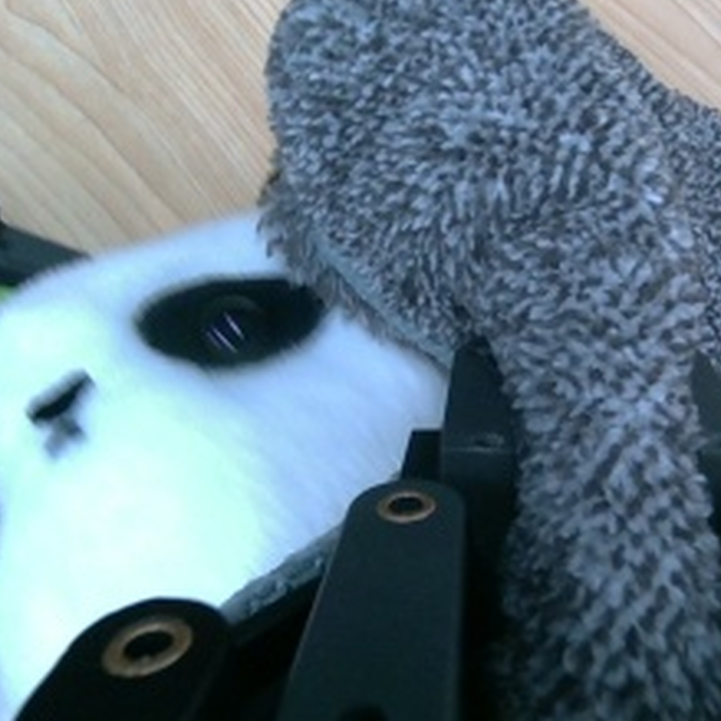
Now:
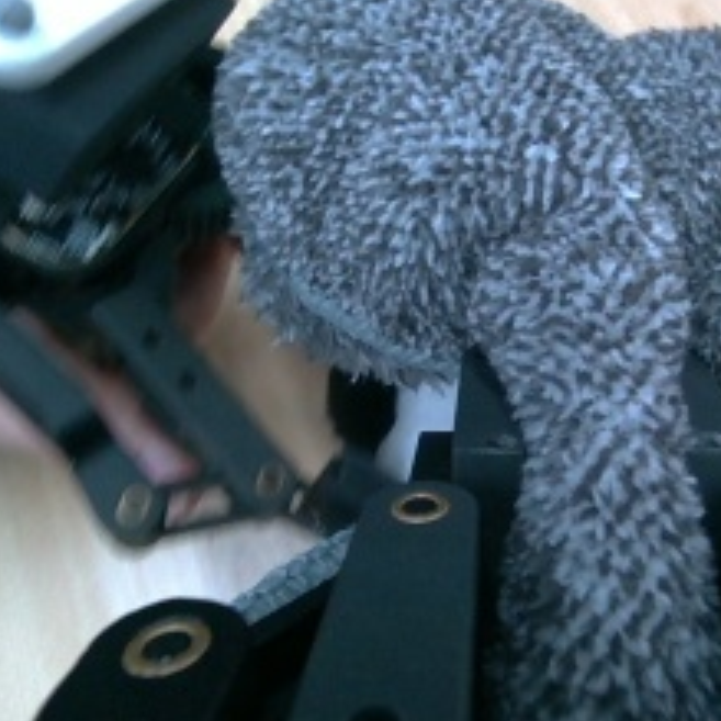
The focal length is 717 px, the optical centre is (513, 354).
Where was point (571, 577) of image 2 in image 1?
moved
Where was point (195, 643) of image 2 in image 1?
on the gripper
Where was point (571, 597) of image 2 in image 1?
moved
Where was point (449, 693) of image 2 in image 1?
on the gripper
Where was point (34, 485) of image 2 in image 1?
out of view
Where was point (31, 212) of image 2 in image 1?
out of view
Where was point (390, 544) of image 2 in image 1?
on the gripper
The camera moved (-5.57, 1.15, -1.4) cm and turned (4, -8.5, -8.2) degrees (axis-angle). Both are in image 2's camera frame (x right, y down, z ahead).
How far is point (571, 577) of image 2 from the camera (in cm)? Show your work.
In image 1: it moved, so can't triangulate
Depth ≈ 6.8 cm
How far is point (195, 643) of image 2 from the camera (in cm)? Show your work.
In image 1: it moves with the camera, so can't triangulate
Depth ≈ 5.8 cm
